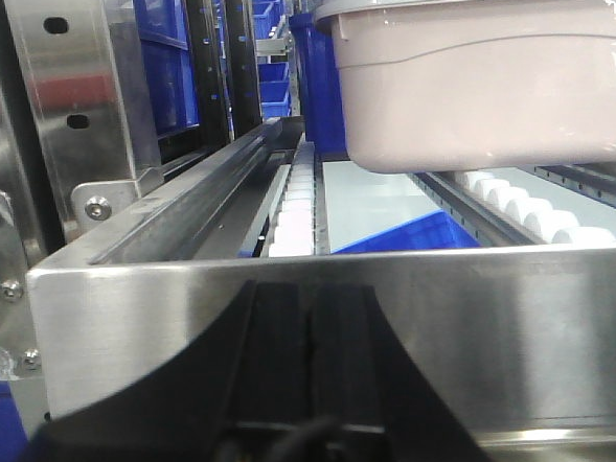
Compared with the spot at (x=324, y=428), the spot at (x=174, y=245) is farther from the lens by 0.237 meters.
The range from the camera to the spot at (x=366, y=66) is 0.401 meters.
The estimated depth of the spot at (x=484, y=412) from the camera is 0.185 meters.
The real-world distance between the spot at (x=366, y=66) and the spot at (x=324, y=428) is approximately 0.370 meters.
